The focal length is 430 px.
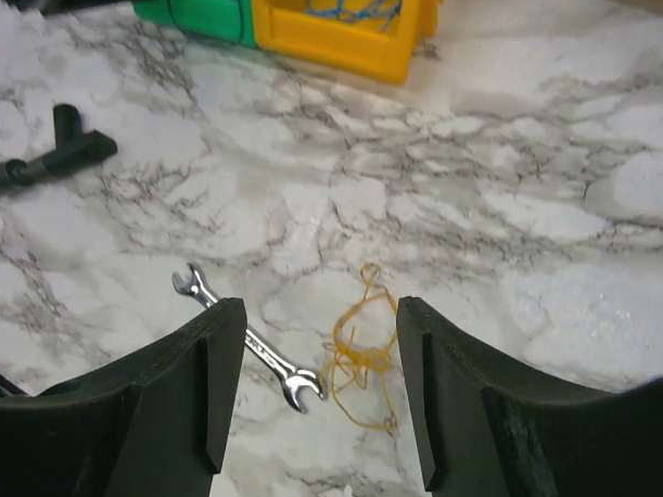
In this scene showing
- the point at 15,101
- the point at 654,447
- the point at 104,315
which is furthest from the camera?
the point at 15,101

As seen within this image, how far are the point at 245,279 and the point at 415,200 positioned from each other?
13.8 cm

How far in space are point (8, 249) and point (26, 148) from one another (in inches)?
3.83

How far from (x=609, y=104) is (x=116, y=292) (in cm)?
39.0

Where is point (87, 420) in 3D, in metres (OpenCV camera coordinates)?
(-0.032, 0.023, 0.056)

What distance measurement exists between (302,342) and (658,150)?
264mm

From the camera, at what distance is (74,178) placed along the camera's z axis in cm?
38.3

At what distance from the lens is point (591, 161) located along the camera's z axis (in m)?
0.272

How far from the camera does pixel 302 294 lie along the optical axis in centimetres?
30.9

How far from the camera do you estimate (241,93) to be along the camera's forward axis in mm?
351

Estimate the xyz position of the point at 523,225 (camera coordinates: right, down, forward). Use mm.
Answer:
(126, -15, 277)

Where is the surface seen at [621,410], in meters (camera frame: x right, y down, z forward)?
(0.026, 0.015, 0.038)

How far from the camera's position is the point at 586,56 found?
284mm

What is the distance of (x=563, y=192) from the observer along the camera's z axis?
273 millimetres

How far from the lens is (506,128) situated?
0.290m

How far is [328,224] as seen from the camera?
312mm

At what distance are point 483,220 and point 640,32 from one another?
0.532 ft

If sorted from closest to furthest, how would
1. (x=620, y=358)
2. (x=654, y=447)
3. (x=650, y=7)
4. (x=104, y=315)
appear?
(x=654, y=447)
(x=620, y=358)
(x=650, y=7)
(x=104, y=315)

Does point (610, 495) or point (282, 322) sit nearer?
point (610, 495)

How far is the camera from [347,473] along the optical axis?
0.917ft

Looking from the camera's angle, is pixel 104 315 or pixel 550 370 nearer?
pixel 550 370

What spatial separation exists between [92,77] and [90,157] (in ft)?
0.297

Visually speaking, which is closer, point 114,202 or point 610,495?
point 610,495
